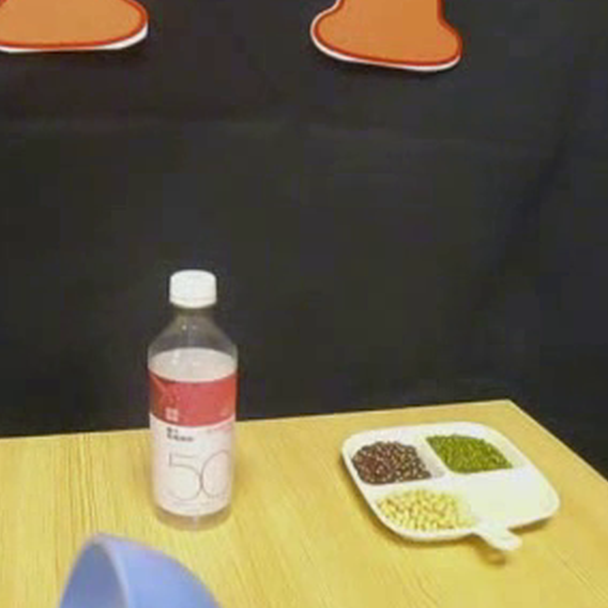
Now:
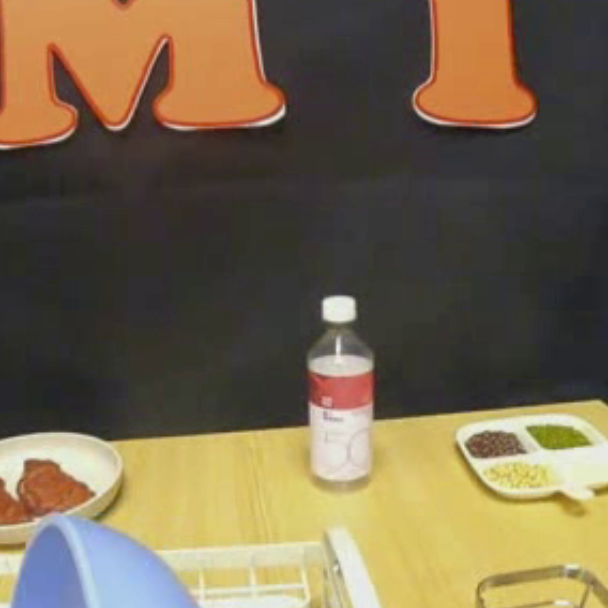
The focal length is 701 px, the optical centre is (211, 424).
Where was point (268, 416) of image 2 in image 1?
[106, 414]
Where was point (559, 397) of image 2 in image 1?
[463, 394]
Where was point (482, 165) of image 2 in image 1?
[389, 115]
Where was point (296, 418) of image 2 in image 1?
[138, 424]
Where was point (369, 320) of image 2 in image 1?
[232, 303]
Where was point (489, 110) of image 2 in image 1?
[404, 48]
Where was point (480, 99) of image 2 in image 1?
[395, 35]
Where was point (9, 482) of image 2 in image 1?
out of view
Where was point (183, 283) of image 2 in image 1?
out of view
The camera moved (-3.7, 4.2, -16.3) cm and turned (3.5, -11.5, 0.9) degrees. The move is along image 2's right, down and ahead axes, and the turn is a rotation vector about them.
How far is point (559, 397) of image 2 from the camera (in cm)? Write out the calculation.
In image 1: (463, 394)
Lens distortion: too large to triangulate
Depth by eye ≈ 83.9 cm
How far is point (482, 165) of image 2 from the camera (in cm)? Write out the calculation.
In image 1: (389, 115)
Lens distortion: too large to triangulate
Depth by eye ≈ 72.7 cm
